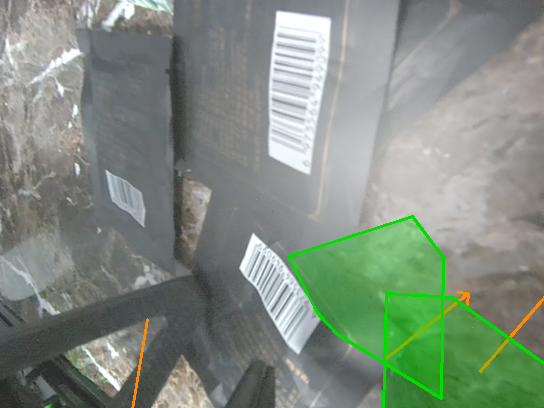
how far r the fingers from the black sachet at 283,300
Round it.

0.03 metres

